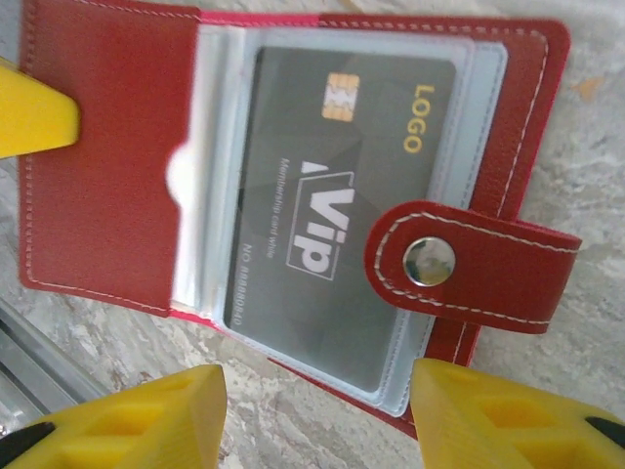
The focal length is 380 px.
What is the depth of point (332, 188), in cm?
9.7
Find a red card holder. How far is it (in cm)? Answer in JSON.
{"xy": [99, 212], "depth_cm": 13.0}
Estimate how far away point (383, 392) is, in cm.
10.2
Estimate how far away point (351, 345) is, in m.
0.104
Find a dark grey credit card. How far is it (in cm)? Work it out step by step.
Pixel: (333, 160)
Opposite edges: (286, 354), (360, 54)
Apparent span = √((360 - 286)² + (354 - 54)²) = 309 px
Actual span ≈ 8.4 cm
Depth = focal length · actual span / apparent span = 380 · 8.4 / 309 = 10.3 cm
